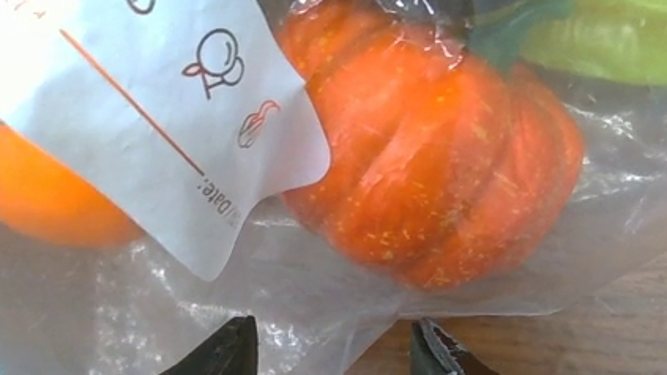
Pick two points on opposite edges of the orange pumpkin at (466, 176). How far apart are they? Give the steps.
Physical span ~ 5.6 cm
Endpoints: (314, 105), (556, 218)
Span in pixels = sqrt((556 - 314)**2 + (218 - 105)**2) = 267 px
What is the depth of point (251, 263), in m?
0.199
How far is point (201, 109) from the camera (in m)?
0.098
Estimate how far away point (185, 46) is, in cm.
9.2
